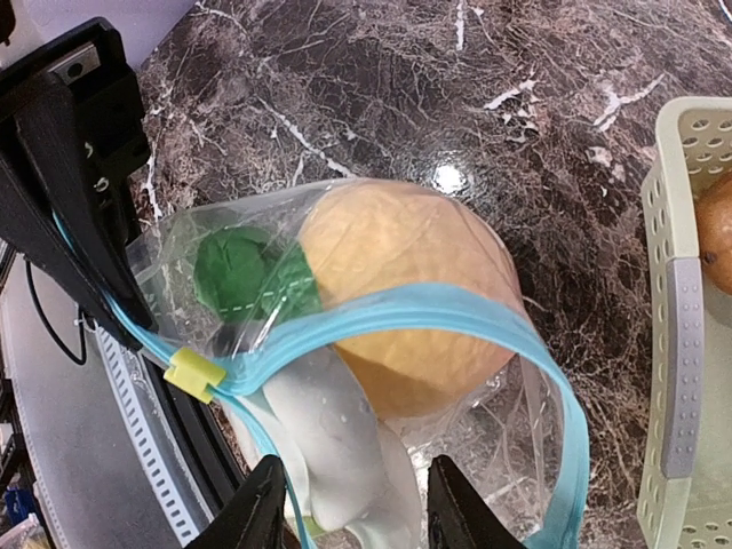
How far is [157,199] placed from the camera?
13.98 inches

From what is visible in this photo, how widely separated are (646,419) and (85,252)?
26.0 cm

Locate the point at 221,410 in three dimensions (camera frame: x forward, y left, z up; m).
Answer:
(0.282, 0.104, -0.105)

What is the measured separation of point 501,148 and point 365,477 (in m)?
0.20

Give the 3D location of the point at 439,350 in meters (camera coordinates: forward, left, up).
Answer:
(0.097, -0.022, -0.019)

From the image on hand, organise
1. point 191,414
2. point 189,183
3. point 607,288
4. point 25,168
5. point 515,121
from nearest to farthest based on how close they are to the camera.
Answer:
point 25,168, point 607,288, point 515,121, point 191,414, point 189,183

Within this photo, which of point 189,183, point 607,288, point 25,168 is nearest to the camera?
point 25,168

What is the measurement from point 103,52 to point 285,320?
0.12 metres

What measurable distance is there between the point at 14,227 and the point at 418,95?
9.65 inches

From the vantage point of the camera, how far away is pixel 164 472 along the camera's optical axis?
30.4 cm

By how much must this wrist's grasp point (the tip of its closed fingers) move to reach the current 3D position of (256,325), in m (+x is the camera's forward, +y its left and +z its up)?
(0.005, 0.026, 0.039)

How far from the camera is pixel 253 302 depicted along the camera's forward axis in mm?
103

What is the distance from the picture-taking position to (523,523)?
18.3 centimetres

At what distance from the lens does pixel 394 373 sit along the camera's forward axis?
3.86 inches

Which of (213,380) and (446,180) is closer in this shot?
(213,380)

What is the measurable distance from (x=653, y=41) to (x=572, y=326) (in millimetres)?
205

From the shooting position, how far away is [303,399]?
88mm

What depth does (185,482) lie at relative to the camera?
291 mm

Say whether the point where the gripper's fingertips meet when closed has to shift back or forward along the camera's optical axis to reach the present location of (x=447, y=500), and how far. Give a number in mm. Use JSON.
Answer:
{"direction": "back", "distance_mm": 21}

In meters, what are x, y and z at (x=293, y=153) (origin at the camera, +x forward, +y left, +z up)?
(0.287, 0.047, 0.092)

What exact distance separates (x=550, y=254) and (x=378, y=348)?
5.95 inches

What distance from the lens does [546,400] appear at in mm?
191

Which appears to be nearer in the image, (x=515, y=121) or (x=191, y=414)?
(x=515, y=121)

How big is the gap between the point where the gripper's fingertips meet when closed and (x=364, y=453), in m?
0.008

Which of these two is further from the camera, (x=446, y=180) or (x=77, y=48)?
(x=446, y=180)

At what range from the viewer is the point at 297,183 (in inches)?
11.05

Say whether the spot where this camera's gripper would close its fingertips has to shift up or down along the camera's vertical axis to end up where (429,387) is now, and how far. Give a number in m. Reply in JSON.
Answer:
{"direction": "up", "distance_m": 0.022}
